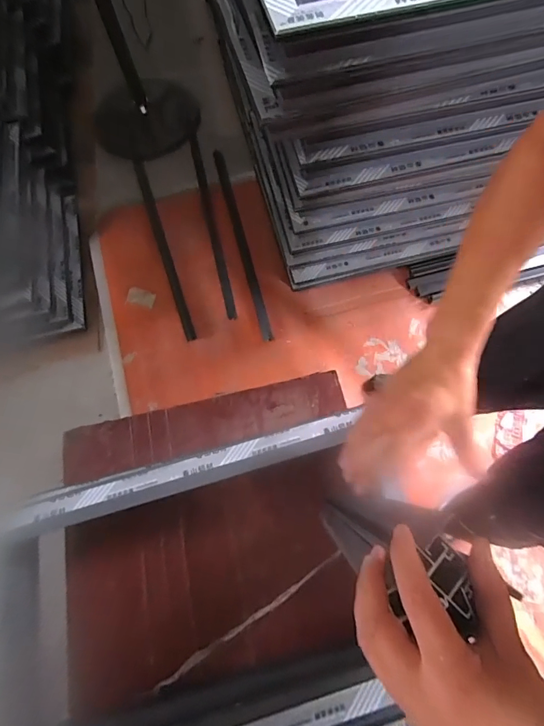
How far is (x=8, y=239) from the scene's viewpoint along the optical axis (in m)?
1.048

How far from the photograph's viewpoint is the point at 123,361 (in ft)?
4.245

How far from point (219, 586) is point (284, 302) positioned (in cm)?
79.7

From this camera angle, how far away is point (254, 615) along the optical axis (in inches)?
40.82

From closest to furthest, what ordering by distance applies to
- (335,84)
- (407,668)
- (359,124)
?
(407,668) < (335,84) < (359,124)

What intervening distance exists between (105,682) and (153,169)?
5.105ft

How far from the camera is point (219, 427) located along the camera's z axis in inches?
42.90

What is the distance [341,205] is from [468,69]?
1.278ft

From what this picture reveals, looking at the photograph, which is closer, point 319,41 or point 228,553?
point 319,41

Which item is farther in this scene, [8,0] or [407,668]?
[8,0]

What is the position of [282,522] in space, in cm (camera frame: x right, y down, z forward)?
(2.6, 39.9, 110.2)

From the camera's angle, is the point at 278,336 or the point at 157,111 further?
the point at 157,111

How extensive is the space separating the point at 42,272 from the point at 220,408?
671 mm

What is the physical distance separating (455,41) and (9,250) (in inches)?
44.70

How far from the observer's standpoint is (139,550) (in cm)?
112.8

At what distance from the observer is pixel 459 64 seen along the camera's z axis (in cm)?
58.9

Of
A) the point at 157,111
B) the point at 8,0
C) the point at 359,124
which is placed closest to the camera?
the point at 359,124

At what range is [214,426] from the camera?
1.086m

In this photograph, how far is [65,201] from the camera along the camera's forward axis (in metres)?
1.396

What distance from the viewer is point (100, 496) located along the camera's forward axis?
956 millimetres

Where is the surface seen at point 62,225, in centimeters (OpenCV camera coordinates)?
(-73.4, -48.7, 133.8)

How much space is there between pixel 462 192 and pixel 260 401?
778 millimetres

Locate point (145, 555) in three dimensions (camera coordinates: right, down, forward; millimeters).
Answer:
(-330, 487, 1118)
